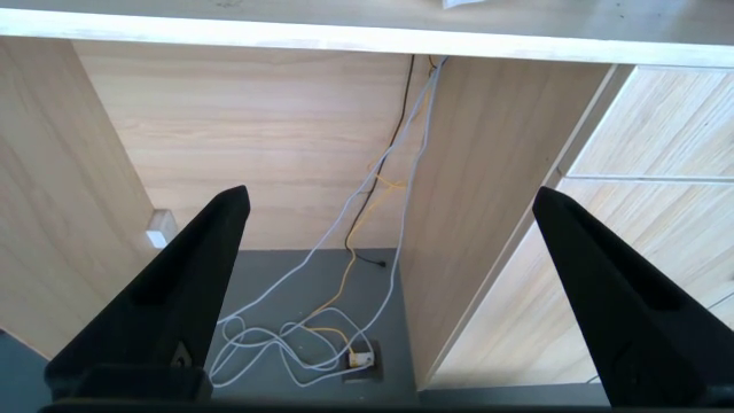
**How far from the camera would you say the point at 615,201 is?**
40.3 centimetres

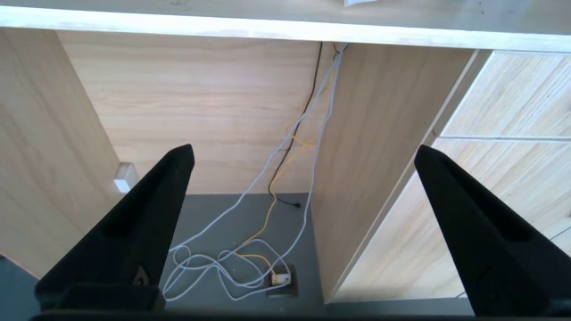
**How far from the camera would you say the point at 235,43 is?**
79.0 centimetres

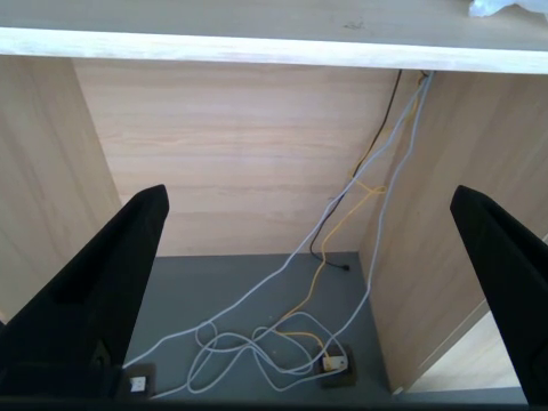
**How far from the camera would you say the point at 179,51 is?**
24.1 centimetres

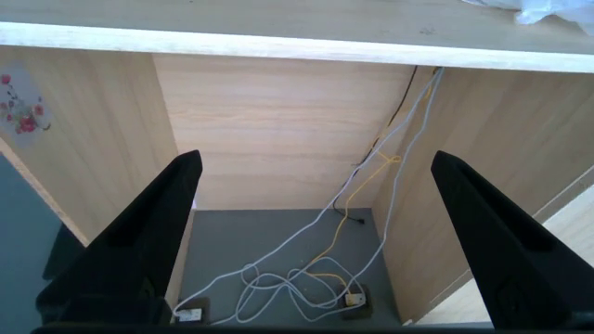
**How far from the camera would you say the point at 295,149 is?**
100.5 centimetres

